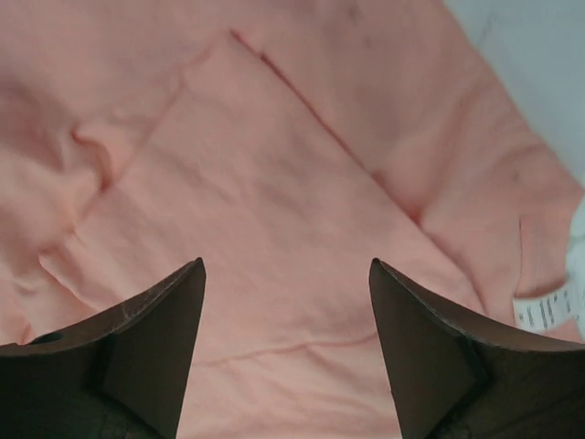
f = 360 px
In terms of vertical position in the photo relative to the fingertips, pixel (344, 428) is further down.
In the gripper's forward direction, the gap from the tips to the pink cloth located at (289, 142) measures 69 millimeters.
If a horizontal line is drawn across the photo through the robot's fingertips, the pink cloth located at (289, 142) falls above it.
